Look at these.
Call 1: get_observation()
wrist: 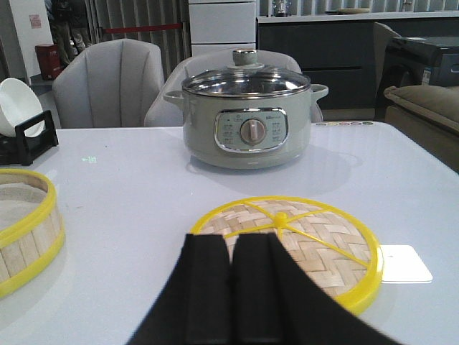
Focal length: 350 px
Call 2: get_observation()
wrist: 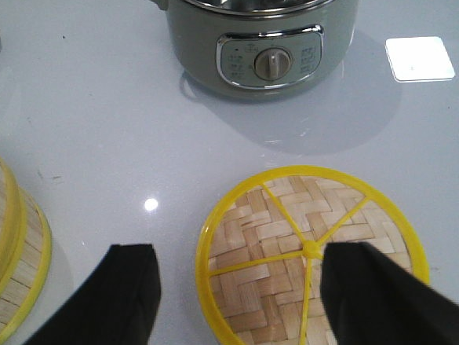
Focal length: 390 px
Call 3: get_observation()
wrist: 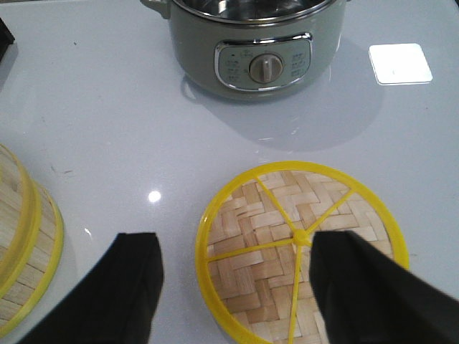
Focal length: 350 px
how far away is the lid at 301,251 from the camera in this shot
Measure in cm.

35.4

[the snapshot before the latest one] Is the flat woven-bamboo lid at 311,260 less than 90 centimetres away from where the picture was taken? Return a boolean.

True

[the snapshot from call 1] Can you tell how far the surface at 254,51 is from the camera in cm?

64.0

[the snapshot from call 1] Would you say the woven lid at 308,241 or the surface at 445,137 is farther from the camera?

surface at 445,137

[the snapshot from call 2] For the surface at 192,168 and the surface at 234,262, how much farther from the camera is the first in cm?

9.5

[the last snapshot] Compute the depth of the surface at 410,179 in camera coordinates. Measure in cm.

43.5

